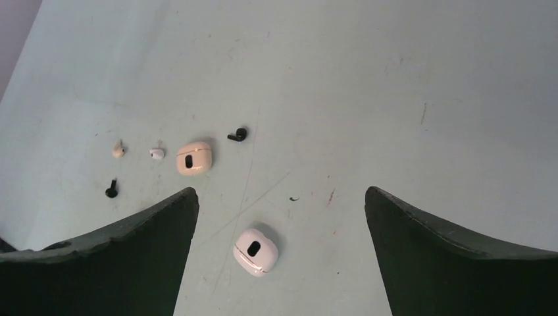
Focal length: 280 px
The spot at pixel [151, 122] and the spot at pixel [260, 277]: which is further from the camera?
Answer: the spot at pixel [151, 122]
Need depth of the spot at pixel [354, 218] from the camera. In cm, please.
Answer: around 32.2 cm
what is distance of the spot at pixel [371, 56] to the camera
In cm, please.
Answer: around 35.1 cm
